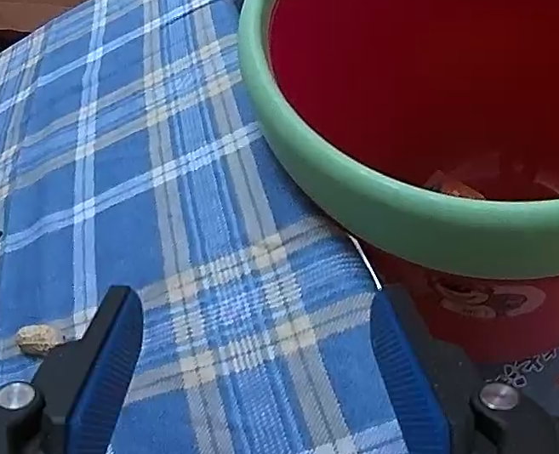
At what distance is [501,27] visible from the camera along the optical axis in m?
0.31

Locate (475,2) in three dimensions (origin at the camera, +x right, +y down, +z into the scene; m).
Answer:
(0.131, -0.143, 0.302)

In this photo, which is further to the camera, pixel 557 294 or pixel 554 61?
pixel 554 61

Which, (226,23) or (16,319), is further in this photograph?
(226,23)

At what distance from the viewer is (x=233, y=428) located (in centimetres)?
17.0

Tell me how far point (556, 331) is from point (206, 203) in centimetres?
22.4

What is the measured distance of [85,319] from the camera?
0.710ft

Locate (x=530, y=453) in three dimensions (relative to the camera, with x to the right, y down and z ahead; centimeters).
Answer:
(3.7, 3.5, 6.7)

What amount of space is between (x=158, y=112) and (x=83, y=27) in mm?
170

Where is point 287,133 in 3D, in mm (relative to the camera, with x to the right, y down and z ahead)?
(3, -35, 191)

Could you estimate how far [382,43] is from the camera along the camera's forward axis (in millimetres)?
314

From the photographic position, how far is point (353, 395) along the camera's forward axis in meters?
0.16

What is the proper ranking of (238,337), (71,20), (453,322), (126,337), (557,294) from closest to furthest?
(126,337), (238,337), (557,294), (453,322), (71,20)

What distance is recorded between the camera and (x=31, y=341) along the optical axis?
0.21 metres

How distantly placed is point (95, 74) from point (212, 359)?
0.764 ft

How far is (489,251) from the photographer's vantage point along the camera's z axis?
0.511 feet

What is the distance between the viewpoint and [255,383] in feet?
0.58

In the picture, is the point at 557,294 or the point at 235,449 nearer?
the point at 235,449

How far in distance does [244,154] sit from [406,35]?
15.6cm

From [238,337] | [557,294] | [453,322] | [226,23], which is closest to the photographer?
[238,337]

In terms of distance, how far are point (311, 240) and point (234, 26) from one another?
169mm

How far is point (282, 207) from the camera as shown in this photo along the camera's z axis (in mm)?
214

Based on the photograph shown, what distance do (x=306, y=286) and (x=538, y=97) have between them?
0.26 metres
